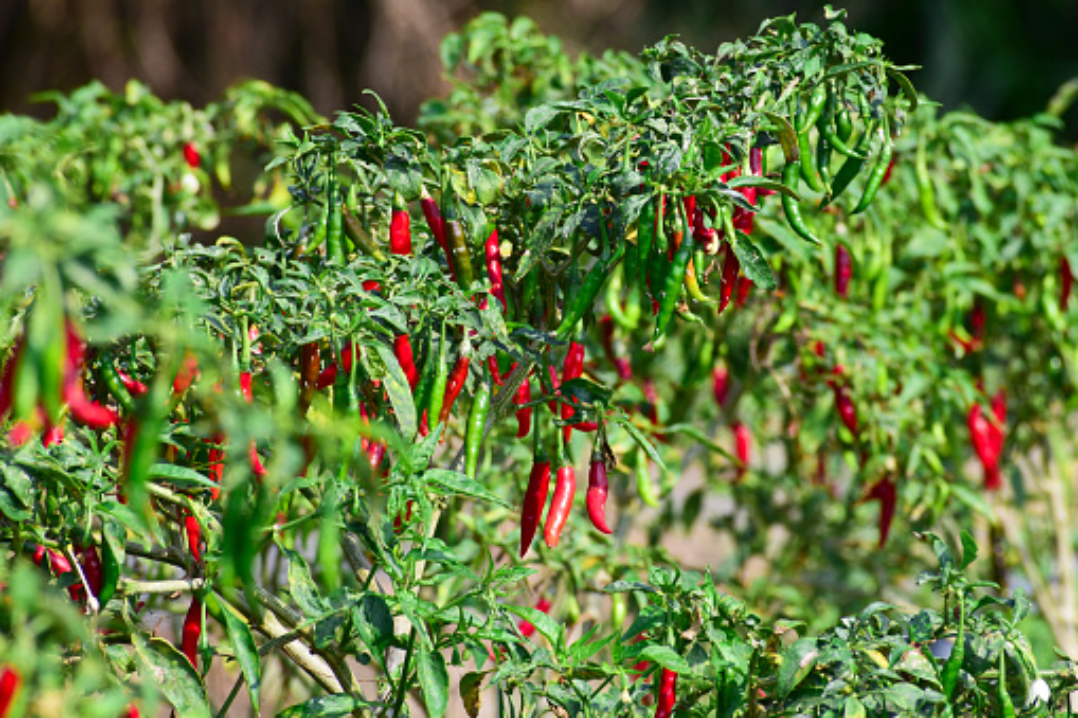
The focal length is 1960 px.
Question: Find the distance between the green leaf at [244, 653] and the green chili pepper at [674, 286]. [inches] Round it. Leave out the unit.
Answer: 13

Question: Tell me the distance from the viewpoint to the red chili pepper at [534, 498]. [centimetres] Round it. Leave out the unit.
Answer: 134

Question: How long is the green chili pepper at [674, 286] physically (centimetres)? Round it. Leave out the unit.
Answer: 7

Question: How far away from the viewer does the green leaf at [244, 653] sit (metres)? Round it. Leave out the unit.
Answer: 1.15

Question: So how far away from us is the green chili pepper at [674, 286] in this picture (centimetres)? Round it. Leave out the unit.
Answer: 119

